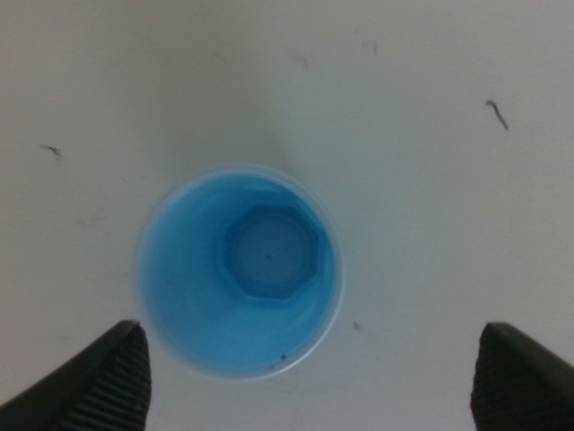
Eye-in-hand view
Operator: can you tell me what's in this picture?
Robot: a blue cup seen from above sits on a pale, scuffed surface, with two dark gripper fingers poking in at the bottom corners.
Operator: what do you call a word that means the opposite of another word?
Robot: an antonym
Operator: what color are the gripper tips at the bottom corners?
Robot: the gripper tips are black.
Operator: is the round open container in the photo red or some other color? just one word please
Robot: blue
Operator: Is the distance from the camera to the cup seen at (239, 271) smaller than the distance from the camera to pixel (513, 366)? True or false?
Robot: false
